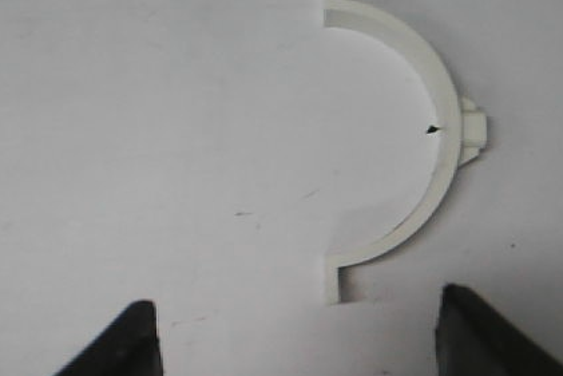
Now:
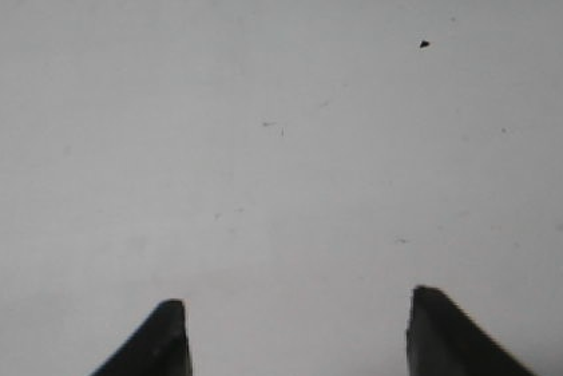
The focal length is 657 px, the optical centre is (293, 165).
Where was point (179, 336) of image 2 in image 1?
on the gripper
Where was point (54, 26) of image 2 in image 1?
[5, 63]
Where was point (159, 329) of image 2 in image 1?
on the gripper
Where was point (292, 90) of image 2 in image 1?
[275, 170]
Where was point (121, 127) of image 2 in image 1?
[74, 196]
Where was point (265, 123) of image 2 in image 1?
[240, 208]
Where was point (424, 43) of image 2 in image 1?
[432, 128]
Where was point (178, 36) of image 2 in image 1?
[149, 91]
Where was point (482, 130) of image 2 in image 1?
[487, 241]
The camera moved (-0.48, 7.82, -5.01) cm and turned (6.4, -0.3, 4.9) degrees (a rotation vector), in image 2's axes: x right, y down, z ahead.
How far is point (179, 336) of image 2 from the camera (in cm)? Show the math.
Same point in image 1: it moves with the camera, so can't triangulate
Depth: about 10.0 cm
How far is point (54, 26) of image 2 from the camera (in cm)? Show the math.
Same point in image 1: (5, 63)
Lens distortion: small
Without the rotation = (5, 63) rotated by (-6.4, 0.3, -4.9) degrees = (7, 162)
Shift in y = 162 - 26 = 136 px
Pixels from centre = 162 - 165 = -3 px
Depth = (focal length * move down - pixels from centre * move ahead) / shift = (657 * 7.82 - (-3) * (-5.01)) / 136 = (5137.74 - 15.03) / 136 = 5122.71 / 136 = 37.7 cm
